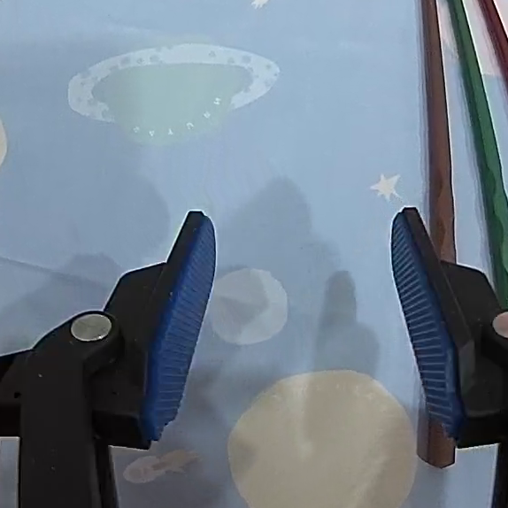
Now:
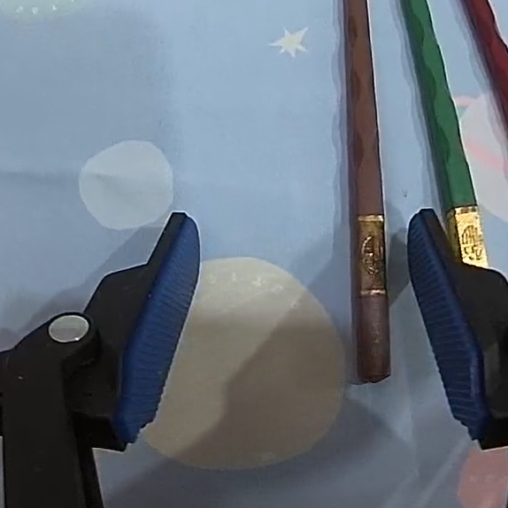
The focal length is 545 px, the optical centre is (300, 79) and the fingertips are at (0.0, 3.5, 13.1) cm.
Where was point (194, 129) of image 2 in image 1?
[303, 261]
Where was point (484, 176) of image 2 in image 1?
out of view
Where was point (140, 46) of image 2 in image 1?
[254, 181]
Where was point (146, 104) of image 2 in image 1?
[261, 236]
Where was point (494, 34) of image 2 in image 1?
out of view
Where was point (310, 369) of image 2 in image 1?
[383, 458]
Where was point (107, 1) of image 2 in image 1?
[220, 132]
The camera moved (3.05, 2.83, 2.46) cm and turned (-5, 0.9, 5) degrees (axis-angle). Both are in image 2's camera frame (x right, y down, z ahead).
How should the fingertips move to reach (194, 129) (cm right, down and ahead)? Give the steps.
Same point in image 1: (303, 261)
Lens distortion: small
Corrected for the turn = (303, 261) rotated by (5, -0.9, -5) degrees = (308, 209)
Parallax in x = 308 − 194 = 114 px
Pixels from centre = 308 − 300 = 8 px
Depth = (focal length × move right − pixels from centre × move ahead) / parallax = (545 × 3.05 − 8 × 2.46) / 114 = (1662.25 − 19.68) / 114 = 1642.57 / 114 = 14.4 cm
Right of the camera = (x − centre x) × depth / focal length = (194 − 300) × 14.4 / 545 = -2.8 cm
Down from the camera = (y − centre y) × depth / focal length = (129 − 79) × 14.4 / 545 = 1.3 cm
From the fingertips = (right, down, depth) − fingertips = (-2.8, 1.3, 14.4) − (0.0, 3.5, 13.1) = (-2.8, -2.2, 1.3) cm
Between the fingers? no
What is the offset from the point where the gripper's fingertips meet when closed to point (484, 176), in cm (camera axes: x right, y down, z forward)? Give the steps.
Same point in image 1: out of view, so can't triangulate
Depth by eye ≈ 13.8 cm
Right of the camera ≈ 4.9 cm
Down from the camera ≈ 2.6 cm
From the fingertips = (right, down, depth) − fingertips = (4.9, 2.6, 13.8) − (0.0, 3.5, 13.1) = (4.9, -0.9, 0.7) cm
Between the fingers? maybe
